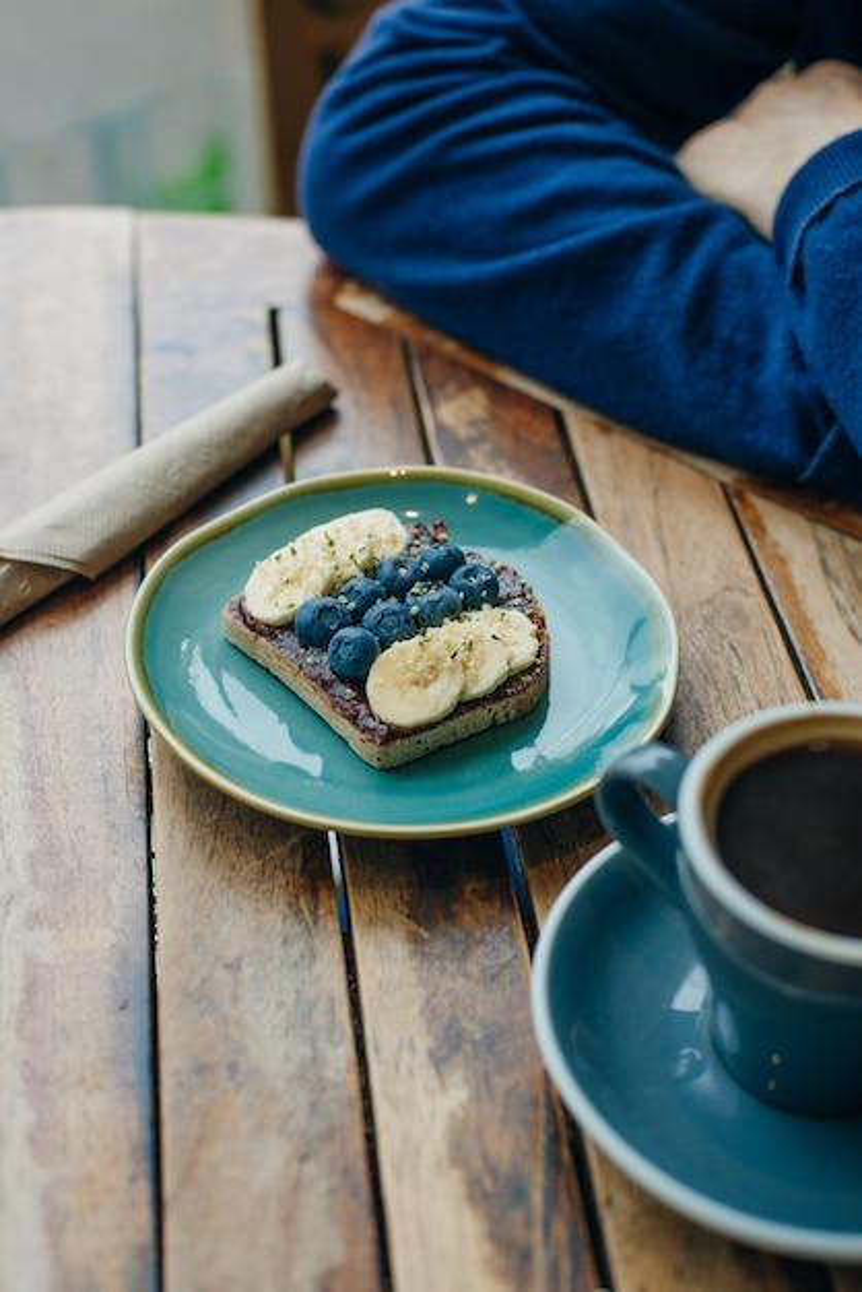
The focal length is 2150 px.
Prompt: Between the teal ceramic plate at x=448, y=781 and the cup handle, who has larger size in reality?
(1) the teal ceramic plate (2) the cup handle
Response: 1

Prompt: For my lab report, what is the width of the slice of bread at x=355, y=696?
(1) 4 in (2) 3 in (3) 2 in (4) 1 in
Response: 1

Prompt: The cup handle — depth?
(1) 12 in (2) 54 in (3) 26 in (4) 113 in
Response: 3

